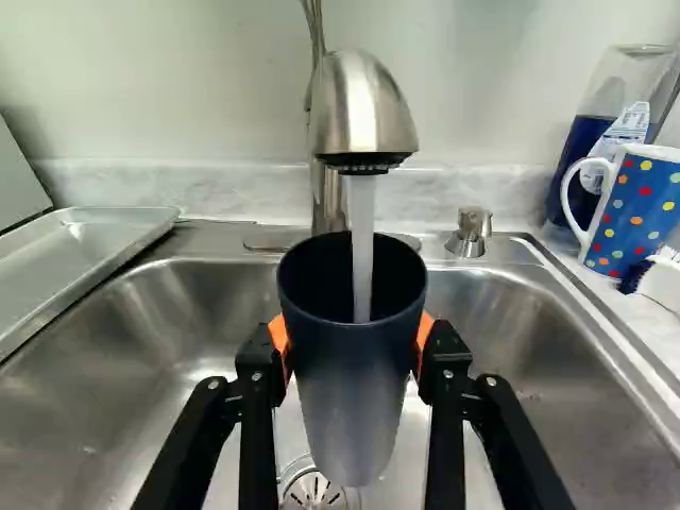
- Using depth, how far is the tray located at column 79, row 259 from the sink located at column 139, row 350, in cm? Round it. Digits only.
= 22
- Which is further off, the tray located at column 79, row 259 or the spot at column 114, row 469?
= tray located at column 79, row 259
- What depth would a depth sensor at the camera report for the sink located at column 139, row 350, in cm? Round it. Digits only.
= 33
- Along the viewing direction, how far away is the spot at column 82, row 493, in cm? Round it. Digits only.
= 25
